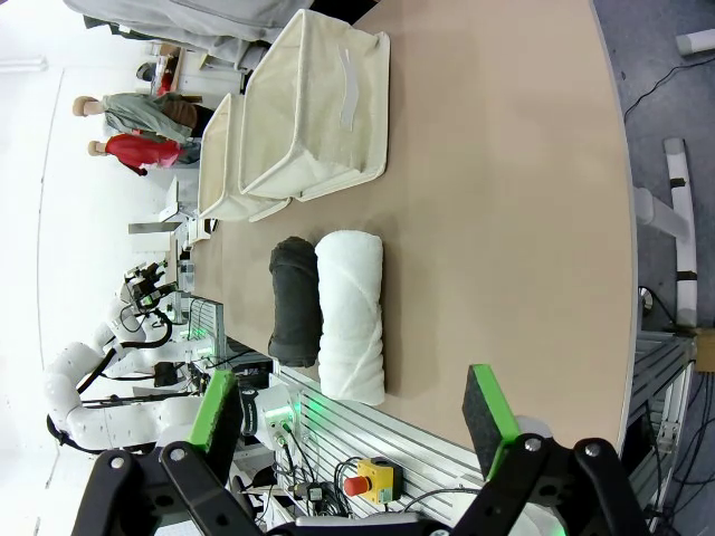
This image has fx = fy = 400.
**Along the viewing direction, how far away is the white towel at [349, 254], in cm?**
About 48.4 cm

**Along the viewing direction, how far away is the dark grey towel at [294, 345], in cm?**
About 62.8 cm

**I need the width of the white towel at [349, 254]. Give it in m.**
About 0.069 m

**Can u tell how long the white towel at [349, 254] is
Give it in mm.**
About 205 mm

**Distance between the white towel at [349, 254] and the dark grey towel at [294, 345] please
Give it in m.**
About 0.218 m

